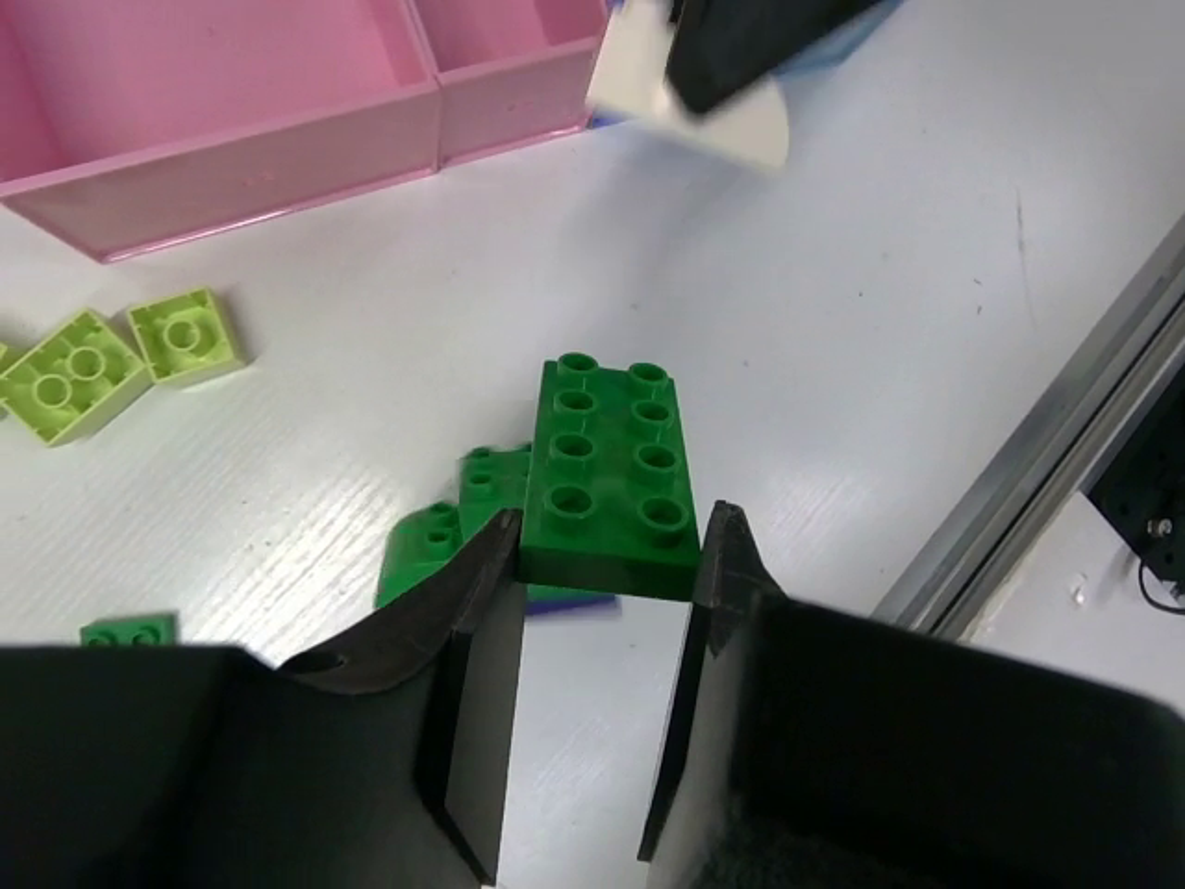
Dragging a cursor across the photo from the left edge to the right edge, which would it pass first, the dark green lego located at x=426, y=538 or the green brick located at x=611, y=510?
The dark green lego.
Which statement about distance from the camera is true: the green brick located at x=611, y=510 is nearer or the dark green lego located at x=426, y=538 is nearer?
The green brick is nearer.
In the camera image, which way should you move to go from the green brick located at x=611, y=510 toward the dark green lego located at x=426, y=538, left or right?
Left.
